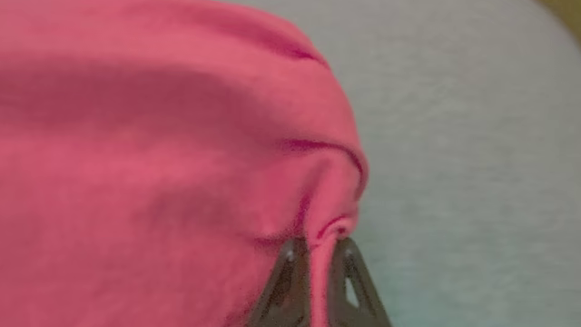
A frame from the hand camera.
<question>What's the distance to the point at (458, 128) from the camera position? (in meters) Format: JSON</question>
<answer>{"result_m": 0.184}</answer>
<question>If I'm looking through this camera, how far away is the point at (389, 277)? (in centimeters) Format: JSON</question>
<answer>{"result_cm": 13.6}</answer>
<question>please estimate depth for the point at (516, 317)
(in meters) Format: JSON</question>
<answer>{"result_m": 0.139}</answer>
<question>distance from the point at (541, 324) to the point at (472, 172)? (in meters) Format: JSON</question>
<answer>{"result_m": 0.061}</answer>
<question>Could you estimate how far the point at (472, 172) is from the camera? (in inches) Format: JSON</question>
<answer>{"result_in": 6.7}</answer>
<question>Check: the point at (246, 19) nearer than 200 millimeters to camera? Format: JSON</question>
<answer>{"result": true}</answer>
